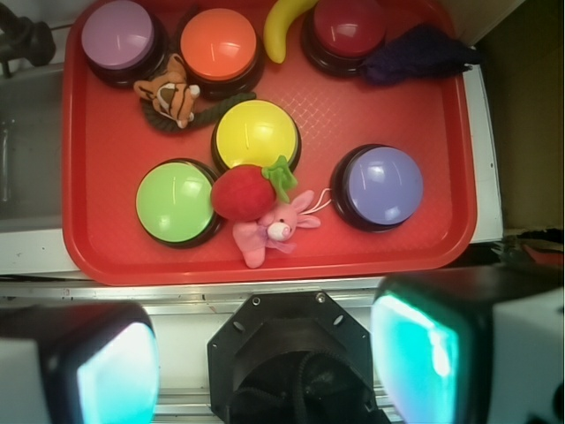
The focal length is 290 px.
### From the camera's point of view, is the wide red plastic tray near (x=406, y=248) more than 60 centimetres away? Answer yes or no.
no

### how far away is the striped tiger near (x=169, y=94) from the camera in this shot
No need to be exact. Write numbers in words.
twenty-five centimetres

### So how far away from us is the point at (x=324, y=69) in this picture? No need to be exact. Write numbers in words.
twenty-nine centimetres

